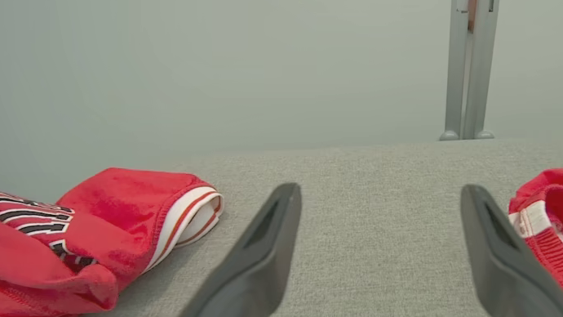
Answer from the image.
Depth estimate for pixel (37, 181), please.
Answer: about 37.0 in
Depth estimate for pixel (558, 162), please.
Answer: about 14.2 in
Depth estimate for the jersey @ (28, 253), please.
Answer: about 10.8 in
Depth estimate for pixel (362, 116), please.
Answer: about 30.0 in
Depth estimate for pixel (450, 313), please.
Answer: about 9.2 in
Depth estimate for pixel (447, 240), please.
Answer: about 11.3 in
